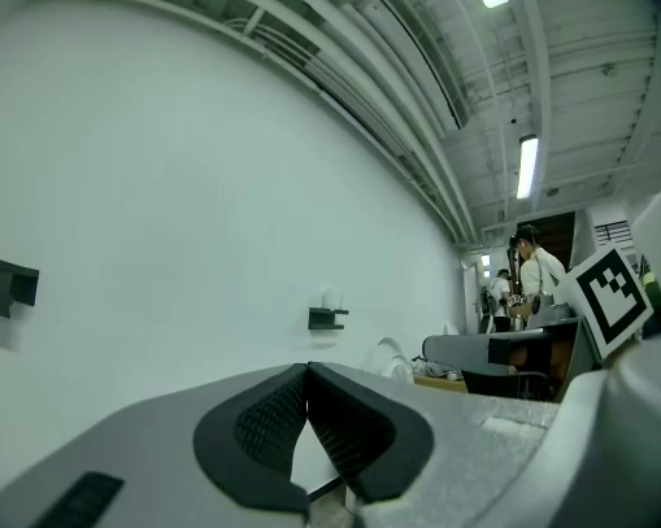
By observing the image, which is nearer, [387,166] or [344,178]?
[344,178]

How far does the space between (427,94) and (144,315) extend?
205.0 cm

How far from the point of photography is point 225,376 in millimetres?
539

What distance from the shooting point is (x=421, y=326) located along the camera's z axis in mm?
1779

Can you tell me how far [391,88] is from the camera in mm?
1065

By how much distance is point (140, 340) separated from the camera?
0.381m

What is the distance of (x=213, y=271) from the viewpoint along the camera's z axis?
0.572 meters

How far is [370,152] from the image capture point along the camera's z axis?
61.78 inches

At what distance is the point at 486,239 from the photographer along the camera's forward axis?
341.5 cm

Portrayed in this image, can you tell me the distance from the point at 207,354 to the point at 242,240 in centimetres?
40.9

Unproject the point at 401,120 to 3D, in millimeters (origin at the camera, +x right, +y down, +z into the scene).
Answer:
(568, -1093, 1273)

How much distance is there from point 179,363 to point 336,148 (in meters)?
1.406

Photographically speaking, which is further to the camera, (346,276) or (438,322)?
(438,322)

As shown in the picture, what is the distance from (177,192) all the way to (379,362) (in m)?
1.057

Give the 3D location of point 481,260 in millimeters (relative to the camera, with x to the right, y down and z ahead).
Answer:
(3482, -83, 4017)

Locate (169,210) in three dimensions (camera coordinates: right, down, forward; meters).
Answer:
(-0.499, -0.169, 0.484)

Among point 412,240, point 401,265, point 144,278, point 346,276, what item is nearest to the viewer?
point 144,278

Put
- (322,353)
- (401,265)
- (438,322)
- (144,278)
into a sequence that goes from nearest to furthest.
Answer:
(144,278)
(322,353)
(401,265)
(438,322)

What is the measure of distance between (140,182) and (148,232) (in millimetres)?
172

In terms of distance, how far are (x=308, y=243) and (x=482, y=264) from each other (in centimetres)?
474.7

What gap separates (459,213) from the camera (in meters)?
2.649

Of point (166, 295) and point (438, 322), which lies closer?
point (166, 295)

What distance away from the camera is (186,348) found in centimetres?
47.2
